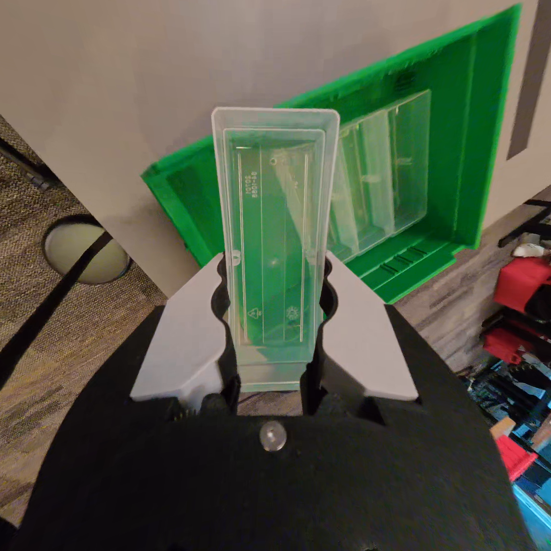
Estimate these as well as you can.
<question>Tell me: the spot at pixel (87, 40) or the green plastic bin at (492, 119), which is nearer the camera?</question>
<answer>The spot at pixel (87, 40) is closer to the camera.</answer>
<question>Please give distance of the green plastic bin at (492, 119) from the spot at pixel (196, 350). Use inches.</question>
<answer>I'd say 12.0 in.</answer>
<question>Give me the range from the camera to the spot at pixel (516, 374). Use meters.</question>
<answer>I'd estimate 2.701 m.</answer>
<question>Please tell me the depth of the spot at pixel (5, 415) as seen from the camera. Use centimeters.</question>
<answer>It's roughly 92.5 cm from the lens.</answer>
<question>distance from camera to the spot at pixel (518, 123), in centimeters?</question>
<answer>36.2 cm from the camera.</answer>
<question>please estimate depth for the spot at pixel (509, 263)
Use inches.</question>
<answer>Its depth is about 80.6 in.</answer>
